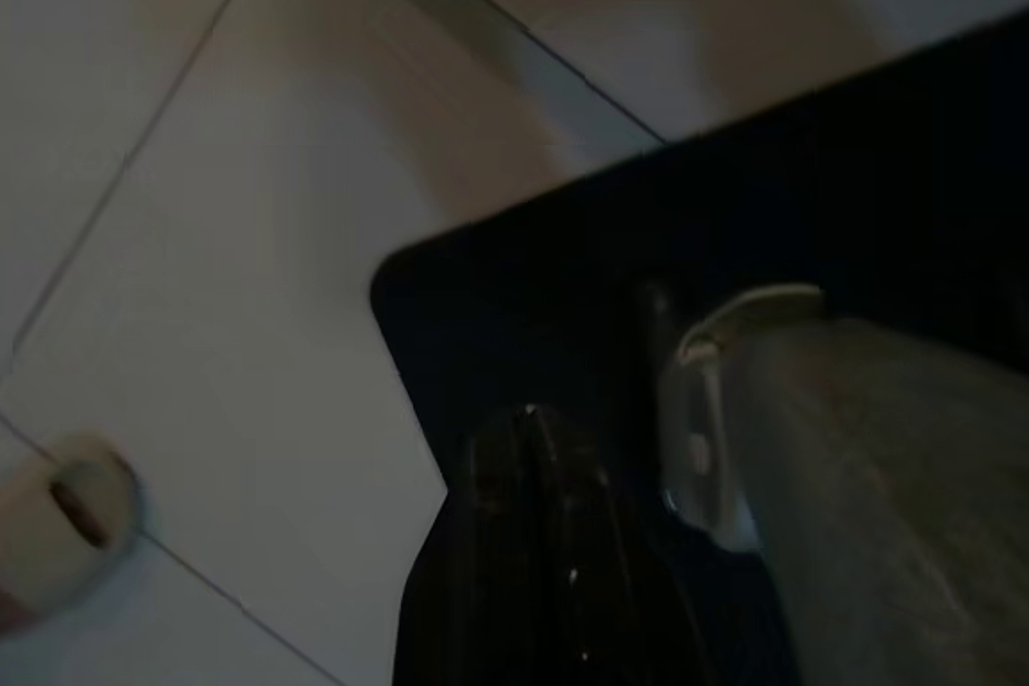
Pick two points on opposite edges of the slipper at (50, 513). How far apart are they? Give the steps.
True span ≈ 10.9 cm
Opposite edges: (16, 479), (107, 570)
Apparent span = √((107 − 16)² + (570 − 479)²) = 129 px
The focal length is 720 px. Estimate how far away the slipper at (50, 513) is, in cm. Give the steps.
Depth = focal length × true span / apparent span = 720 × 10.9 / 129 = 60.8 cm
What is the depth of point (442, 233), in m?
0.573
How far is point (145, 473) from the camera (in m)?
0.609
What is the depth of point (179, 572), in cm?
62.8
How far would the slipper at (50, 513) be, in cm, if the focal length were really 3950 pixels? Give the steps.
Depth = focal length × true span / apparent span = 3950 × 10.9 / 129 = 333.8 cm
